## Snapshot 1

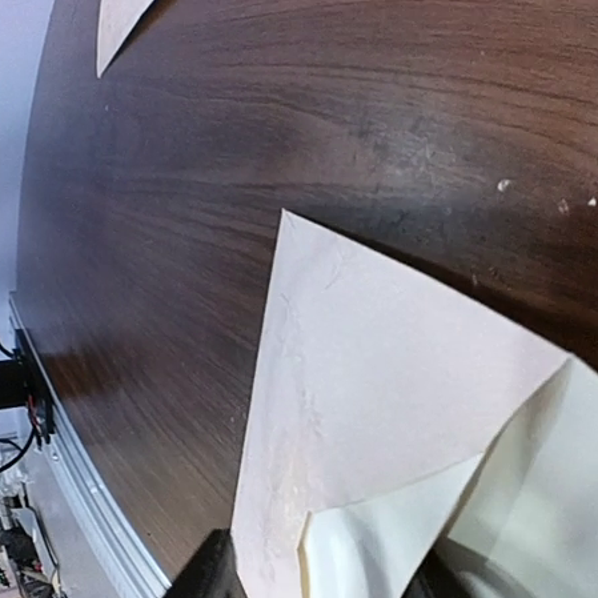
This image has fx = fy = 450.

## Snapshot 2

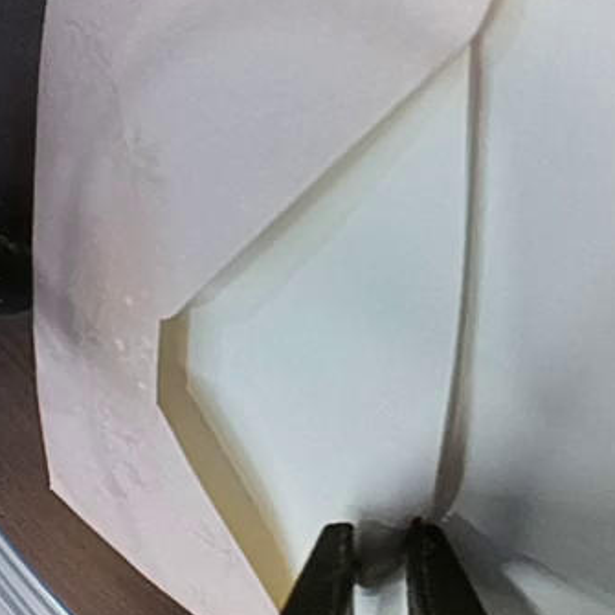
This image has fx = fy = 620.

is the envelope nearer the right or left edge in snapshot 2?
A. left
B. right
B. right
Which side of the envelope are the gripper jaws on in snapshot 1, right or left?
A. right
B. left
B. left
